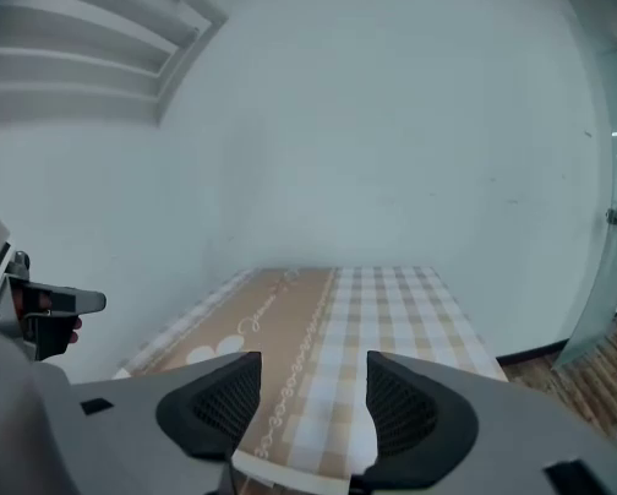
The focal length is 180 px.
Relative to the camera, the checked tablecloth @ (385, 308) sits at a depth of 41.7 centimetres.
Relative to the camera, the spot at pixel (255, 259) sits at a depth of 86.0 centimetres.
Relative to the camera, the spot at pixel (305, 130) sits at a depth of 65.3 centimetres.
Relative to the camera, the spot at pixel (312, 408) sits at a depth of 21.2 centimetres.
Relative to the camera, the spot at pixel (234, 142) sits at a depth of 73.0 centimetres.
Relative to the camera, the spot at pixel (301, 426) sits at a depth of 18.7 centimetres.
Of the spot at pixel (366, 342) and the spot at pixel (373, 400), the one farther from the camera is the spot at pixel (366, 342).
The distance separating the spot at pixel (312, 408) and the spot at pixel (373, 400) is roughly 21.1 centimetres.
